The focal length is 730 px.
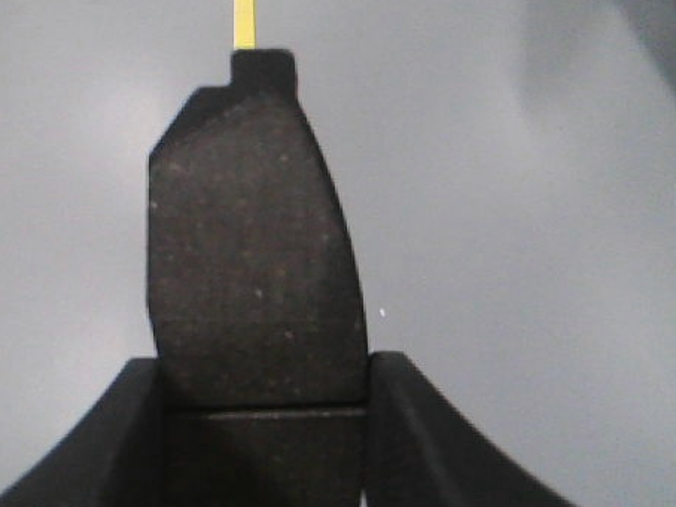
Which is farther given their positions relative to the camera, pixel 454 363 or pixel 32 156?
pixel 32 156

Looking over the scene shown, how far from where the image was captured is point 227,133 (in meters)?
0.121

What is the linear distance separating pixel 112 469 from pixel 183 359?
0.033 metres

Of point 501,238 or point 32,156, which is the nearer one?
point 501,238

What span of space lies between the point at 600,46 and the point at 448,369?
102.8 centimetres

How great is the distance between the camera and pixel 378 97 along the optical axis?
67.91 inches

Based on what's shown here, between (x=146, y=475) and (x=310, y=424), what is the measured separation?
2.8cm

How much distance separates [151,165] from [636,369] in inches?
49.91

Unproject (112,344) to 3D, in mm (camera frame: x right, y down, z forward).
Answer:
(-394, 160, 1266)

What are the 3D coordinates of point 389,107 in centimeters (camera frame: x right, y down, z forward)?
(11.8, -33.7, 170.0)

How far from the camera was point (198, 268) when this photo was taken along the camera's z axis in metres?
0.119

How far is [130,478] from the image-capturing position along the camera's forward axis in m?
0.094

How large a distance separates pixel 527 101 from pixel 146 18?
1.018 metres

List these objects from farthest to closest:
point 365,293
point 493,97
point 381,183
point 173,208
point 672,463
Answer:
point 493,97, point 381,183, point 365,293, point 672,463, point 173,208

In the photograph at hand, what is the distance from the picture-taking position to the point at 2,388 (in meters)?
1.206

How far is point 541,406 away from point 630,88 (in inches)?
34.91

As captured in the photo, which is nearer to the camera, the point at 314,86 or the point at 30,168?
the point at 30,168

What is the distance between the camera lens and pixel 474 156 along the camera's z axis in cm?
159.3

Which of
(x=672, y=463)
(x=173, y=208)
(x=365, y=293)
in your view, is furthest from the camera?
(x=365, y=293)

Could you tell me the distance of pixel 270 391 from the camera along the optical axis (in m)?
0.119

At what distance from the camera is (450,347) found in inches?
50.48

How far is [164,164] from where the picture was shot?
4.72 inches

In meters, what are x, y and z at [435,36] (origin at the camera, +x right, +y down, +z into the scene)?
(0.247, -0.555, 1.888)
